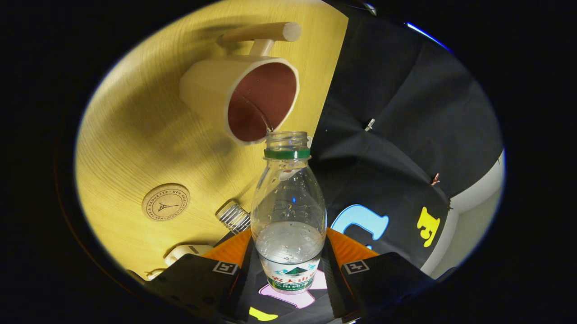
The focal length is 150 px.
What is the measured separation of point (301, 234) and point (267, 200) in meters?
0.036

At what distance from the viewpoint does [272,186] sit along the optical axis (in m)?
0.098

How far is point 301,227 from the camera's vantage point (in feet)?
0.309

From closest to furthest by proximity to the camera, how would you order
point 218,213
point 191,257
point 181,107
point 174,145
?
point 191,257, point 181,107, point 174,145, point 218,213

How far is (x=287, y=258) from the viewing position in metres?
0.093

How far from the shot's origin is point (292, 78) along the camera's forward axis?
96 millimetres

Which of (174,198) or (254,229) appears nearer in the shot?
(254,229)

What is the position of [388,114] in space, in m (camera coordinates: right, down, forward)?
(0.598, -0.383, 0.713)

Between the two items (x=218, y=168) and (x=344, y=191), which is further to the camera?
(x=344, y=191)

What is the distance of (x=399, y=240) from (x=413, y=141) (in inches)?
27.61

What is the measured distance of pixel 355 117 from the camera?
0.876 meters

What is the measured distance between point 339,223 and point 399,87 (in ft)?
2.952

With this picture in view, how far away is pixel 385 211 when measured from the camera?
63.1 cm

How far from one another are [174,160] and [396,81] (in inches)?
39.27

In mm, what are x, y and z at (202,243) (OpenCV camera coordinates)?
(-308, 297, 376)

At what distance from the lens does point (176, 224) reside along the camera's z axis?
230 millimetres

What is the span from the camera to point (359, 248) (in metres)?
0.088
